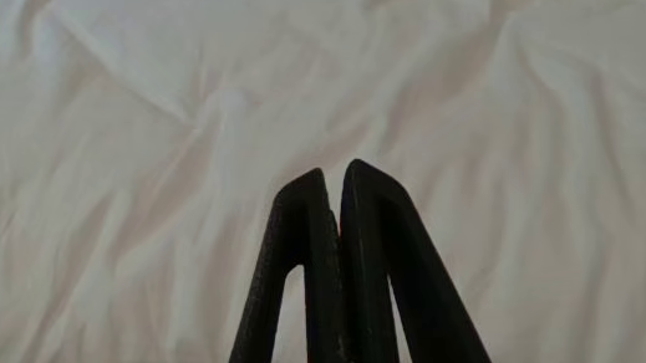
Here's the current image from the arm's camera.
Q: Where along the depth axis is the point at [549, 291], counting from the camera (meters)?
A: 0.365 meters
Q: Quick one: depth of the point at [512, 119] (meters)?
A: 0.439 meters
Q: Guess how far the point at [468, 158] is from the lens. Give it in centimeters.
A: 41.5 centimeters
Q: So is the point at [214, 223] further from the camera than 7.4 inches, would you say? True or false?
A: true
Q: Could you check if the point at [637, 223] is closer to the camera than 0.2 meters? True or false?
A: false
